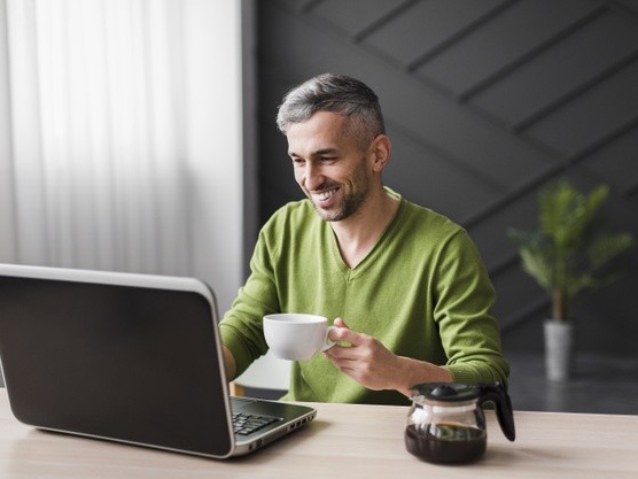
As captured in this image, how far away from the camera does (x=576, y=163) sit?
484cm

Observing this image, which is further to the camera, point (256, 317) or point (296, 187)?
point (296, 187)

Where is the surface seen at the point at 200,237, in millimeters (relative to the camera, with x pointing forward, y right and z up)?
(3824, -492, 9)

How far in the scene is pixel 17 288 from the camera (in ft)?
4.32

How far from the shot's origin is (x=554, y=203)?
4.49 m

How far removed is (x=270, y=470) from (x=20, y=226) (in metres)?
2.45

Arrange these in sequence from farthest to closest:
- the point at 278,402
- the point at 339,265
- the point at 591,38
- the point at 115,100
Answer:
the point at 591,38
the point at 115,100
the point at 339,265
the point at 278,402

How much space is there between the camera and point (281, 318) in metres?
1.46

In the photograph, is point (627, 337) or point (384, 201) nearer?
point (384, 201)

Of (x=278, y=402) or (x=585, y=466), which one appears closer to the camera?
(x=585, y=466)

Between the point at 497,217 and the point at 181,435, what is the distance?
380cm

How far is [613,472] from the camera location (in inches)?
48.3

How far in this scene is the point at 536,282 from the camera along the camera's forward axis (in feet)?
16.0

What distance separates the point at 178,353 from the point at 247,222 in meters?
3.05

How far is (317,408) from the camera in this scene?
155 cm

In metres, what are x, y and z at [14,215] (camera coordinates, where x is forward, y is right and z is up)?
(3.40, -1.12, 0.09)

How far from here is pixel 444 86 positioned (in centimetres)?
481

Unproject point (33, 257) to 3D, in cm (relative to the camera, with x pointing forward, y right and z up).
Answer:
(346, -107, -7)

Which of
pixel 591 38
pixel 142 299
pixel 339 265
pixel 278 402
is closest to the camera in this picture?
pixel 142 299

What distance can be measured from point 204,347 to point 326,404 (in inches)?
16.6

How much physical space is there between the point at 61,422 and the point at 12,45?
229 centimetres

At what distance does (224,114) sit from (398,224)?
79.0 inches

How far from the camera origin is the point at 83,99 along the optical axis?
3.48 m
